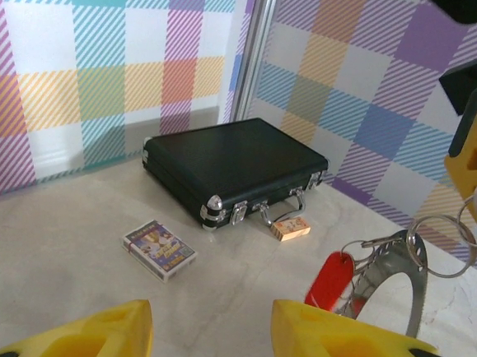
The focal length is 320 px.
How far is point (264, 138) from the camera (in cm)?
64.4
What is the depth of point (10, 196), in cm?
49.9
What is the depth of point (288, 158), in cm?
59.3
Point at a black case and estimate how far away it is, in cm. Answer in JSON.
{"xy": [234, 166], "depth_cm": 53.5}
